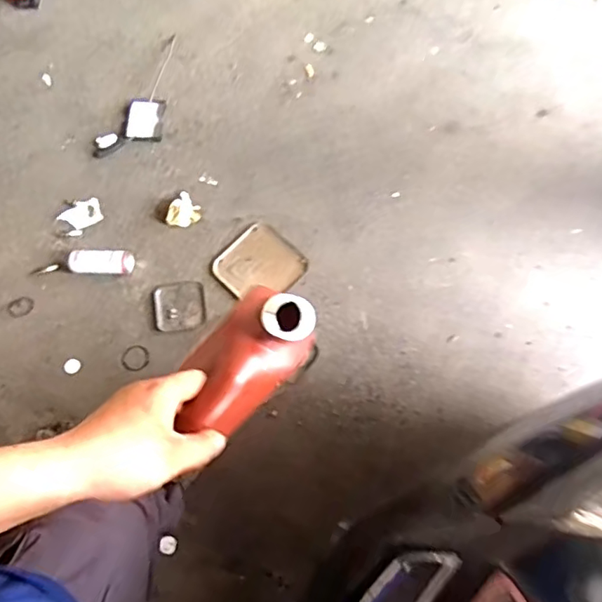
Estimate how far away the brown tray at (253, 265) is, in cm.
152.1
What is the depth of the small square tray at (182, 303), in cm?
149.8
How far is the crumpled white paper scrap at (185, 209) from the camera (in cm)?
156.2
